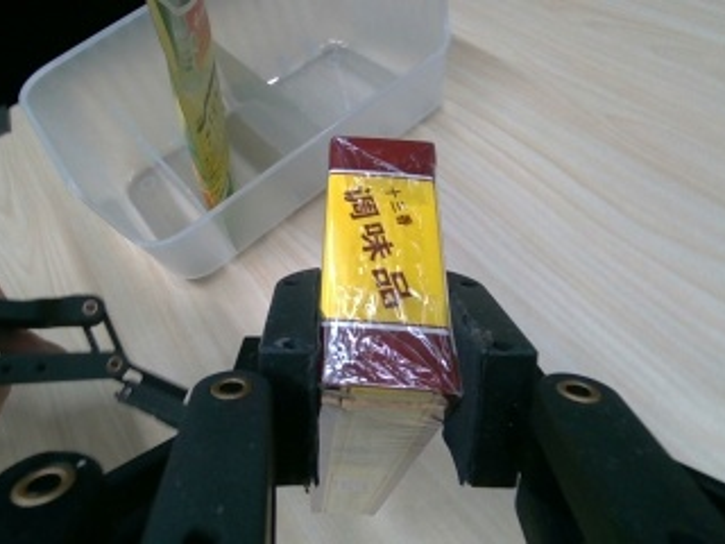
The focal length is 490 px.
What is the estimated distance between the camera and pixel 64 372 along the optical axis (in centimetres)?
16.3

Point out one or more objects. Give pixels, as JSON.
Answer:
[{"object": "tub", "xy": [232, 137]}]

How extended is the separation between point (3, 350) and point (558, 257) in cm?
25.2

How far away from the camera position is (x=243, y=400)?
0.066 metres

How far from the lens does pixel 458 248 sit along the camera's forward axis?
0.909 feet

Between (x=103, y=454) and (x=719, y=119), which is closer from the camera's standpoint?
(x=103, y=454)

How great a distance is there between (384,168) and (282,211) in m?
0.196

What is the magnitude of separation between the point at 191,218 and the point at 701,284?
0.953 feet

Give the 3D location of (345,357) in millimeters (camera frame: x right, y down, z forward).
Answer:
(-3, 13, 77)

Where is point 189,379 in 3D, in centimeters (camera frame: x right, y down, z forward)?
(-9.3, 5.8, 25.9)

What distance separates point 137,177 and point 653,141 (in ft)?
1.115

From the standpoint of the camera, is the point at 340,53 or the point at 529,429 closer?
the point at 529,429

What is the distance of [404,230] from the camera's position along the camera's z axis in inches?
3.69

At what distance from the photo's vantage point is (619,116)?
30.9 cm

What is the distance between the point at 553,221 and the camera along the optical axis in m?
0.276

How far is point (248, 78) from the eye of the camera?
37.1cm

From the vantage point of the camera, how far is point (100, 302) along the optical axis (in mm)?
176
